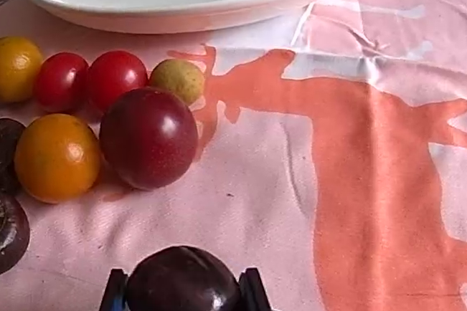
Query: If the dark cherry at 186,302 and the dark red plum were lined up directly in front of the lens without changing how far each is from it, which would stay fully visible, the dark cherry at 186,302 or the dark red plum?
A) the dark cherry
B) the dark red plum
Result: A) the dark cherry
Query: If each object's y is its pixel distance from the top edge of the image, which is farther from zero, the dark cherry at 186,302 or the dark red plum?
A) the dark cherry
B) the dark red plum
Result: A) the dark cherry
